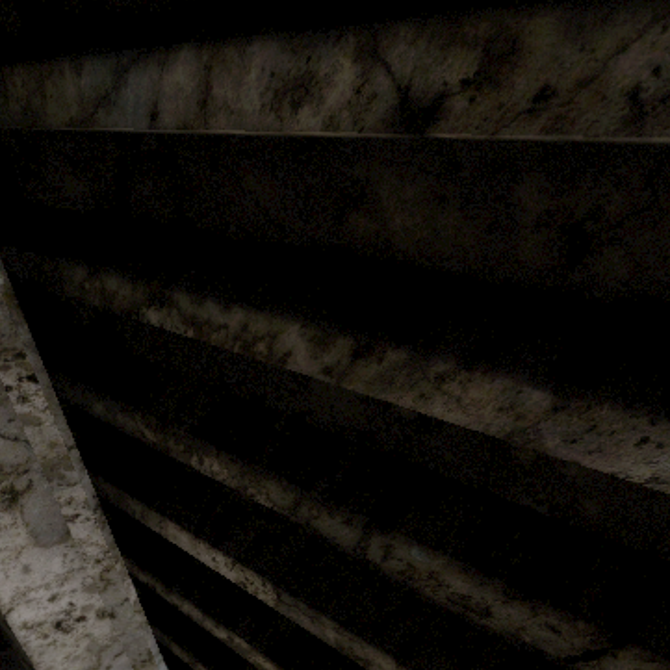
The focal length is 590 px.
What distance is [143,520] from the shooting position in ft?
7.61

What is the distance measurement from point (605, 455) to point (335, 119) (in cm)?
68

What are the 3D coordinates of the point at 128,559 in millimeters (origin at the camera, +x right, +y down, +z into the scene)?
(-976, 1046, 2679)

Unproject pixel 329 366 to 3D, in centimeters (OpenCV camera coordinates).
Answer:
(-2, 7, 125)

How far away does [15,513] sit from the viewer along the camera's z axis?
1887 mm

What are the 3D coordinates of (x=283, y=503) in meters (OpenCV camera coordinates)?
(-0.16, 0.46, 1.62)

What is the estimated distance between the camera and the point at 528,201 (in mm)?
1024

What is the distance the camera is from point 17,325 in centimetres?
162

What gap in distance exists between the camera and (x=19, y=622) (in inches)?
81.0

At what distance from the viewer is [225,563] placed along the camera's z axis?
6.71ft

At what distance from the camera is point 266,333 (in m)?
1.31

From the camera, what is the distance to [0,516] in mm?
1861

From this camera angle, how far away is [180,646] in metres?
2.84

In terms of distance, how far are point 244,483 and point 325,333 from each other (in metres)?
0.70

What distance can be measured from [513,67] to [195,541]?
6.12ft
